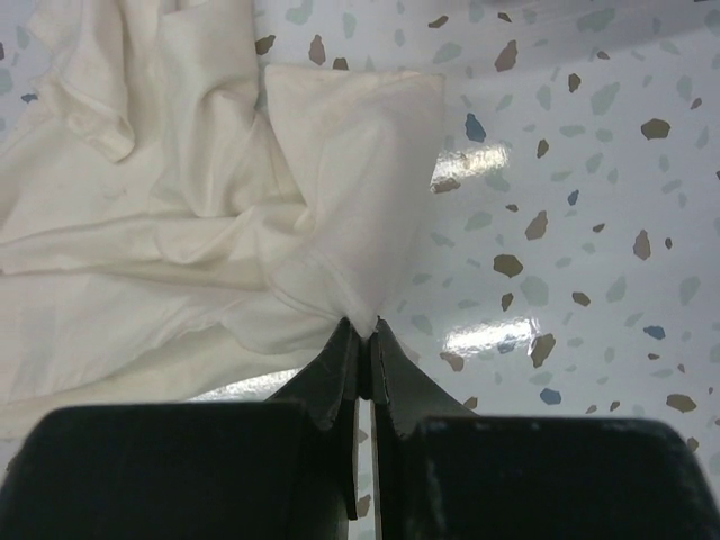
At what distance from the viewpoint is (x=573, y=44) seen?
30.1 centimetres

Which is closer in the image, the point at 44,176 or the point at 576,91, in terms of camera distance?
the point at 576,91

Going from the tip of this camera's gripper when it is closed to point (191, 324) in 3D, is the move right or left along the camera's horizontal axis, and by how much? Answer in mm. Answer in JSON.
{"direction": "left", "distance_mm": 120}

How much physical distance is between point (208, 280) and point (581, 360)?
27.7 cm

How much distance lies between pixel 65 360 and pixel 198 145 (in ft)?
0.622

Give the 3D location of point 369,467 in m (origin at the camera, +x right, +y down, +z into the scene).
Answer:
(0.000, 0.148, 0.342)

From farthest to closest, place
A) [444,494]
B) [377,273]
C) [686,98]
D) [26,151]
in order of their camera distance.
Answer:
1. [26,151]
2. [686,98]
3. [377,273]
4. [444,494]

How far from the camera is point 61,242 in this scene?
328 millimetres

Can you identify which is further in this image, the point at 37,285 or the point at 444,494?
the point at 37,285

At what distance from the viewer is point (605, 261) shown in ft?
1.028

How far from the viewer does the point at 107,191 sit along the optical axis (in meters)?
0.330

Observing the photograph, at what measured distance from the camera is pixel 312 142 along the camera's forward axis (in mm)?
286

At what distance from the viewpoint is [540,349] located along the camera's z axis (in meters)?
0.323

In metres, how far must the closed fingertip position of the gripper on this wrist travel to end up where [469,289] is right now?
0.189

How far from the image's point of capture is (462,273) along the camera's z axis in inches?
12.68

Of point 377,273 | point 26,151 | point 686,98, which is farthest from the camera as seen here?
point 26,151

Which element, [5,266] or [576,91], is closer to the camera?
[576,91]

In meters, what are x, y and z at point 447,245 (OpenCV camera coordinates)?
(0.057, -0.023, 0.321)

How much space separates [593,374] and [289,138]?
272 mm

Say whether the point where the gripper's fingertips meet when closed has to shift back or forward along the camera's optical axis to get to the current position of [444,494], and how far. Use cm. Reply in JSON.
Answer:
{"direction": "back", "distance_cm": 11.8}

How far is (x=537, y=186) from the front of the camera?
0.312 meters

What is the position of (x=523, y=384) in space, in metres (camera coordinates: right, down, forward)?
(0.114, 0.079, 0.326)

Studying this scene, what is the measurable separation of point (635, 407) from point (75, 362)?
0.414 metres

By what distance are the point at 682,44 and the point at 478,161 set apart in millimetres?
155

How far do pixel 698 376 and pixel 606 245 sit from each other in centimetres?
11.6

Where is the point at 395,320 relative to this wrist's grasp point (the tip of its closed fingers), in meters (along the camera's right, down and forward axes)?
(0.021, 0.014, 0.180)

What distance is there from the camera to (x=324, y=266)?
143 millimetres
